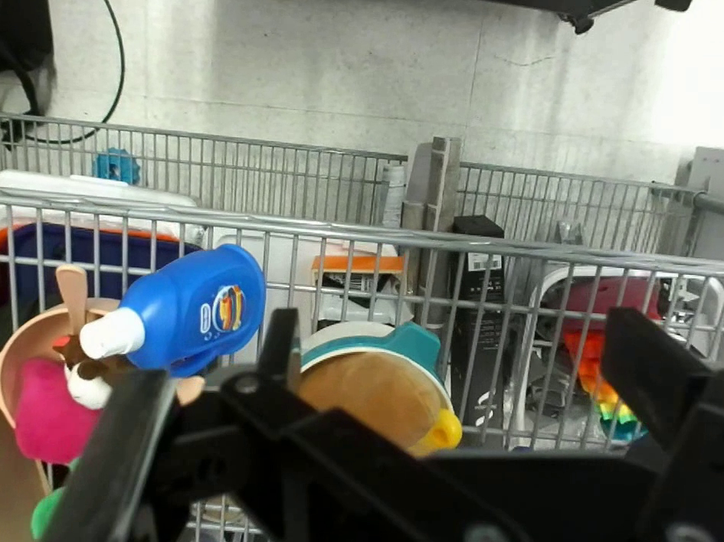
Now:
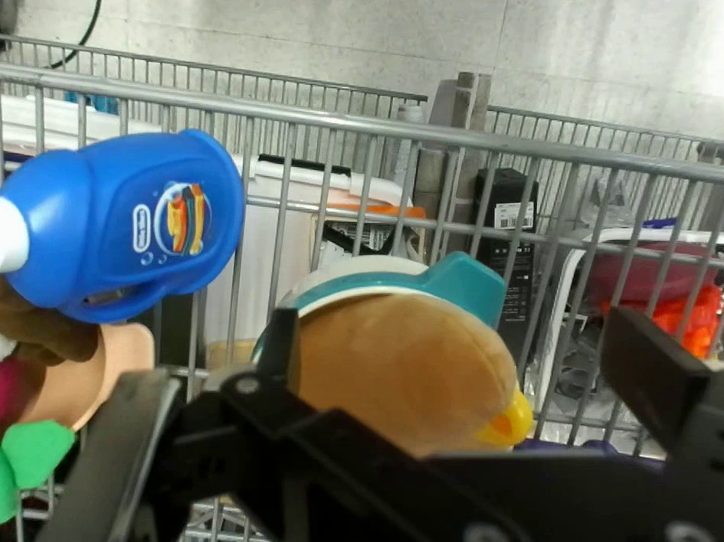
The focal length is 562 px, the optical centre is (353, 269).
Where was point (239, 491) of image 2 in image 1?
on the gripper
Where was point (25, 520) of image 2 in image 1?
hidden
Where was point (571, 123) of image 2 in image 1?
[533, 175]
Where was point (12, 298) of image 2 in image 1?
[127, 366]
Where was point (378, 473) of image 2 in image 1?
on the gripper
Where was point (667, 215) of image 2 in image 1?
[624, 249]
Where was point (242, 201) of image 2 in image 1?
[264, 290]
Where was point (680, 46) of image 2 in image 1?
[628, 102]
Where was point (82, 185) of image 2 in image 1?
[172, 297]
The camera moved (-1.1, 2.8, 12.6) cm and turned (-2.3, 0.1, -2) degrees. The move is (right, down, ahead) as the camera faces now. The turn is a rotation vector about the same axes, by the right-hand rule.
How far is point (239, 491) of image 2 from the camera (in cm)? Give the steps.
Same point in image 1: it moves with the camera, so can't triangulate
Depth ≈ 11.5 cm
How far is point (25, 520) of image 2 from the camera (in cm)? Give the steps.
Same point in image 1: hidden, so can't triangulate
Depth ≈ 35.7 cm
